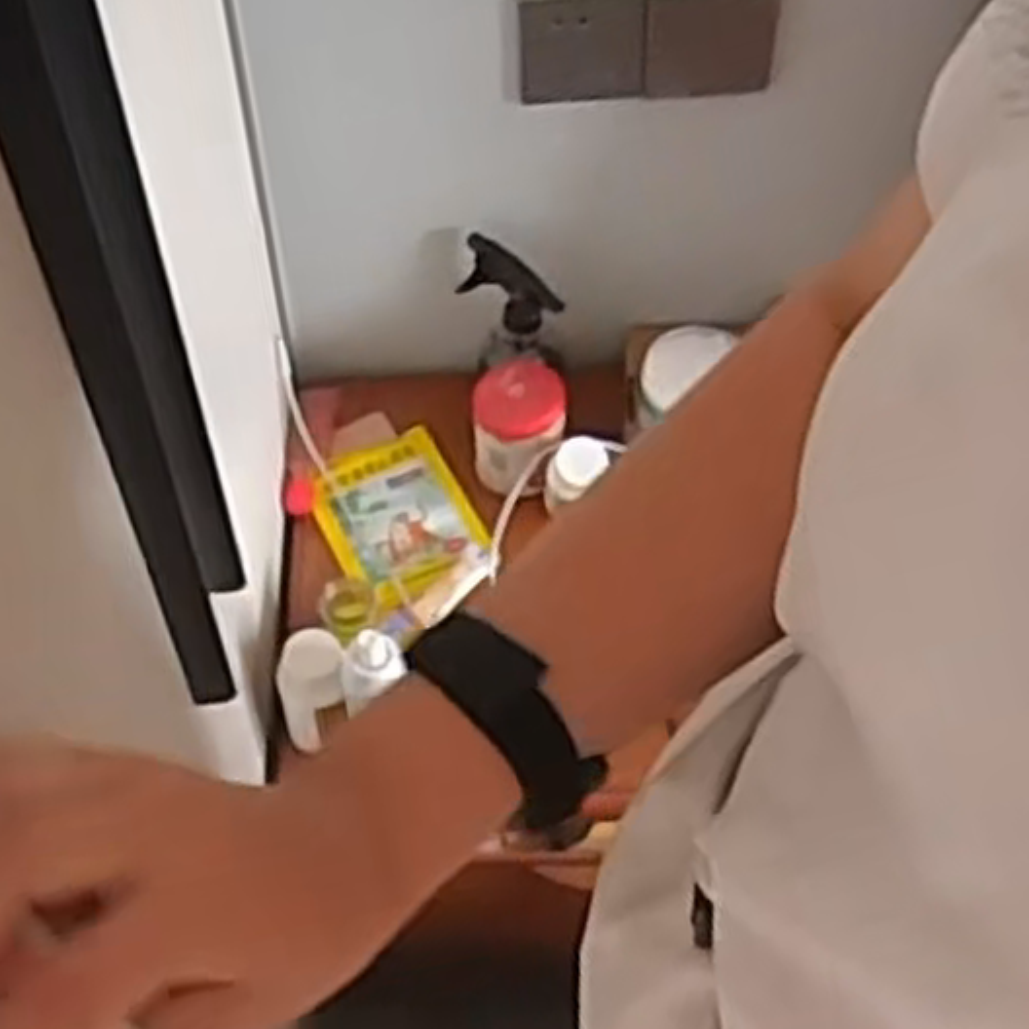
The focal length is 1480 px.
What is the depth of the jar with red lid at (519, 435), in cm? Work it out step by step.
Endpoints: (517, 354), (520, 490)
Physical size ≈ 10.4 cm
Size in the image = √((520 - 517)² + (490 - 354)²) = 136 px
Distance from the camera = focal length × physical size / size in the image = 1480 × 10.4 / 136 = 113.2 cm
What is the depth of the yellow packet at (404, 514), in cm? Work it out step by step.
Endpoints: (343, 438), (449, 611)
Physical size ≈ 15.9 cm
Size in the image = √((449 - 343)² + (611 - 438)²) = 203 px
Distance from the camera = focal length × physical size / size in the image = 1480 × 15.9 / 203 = 115.9 cm
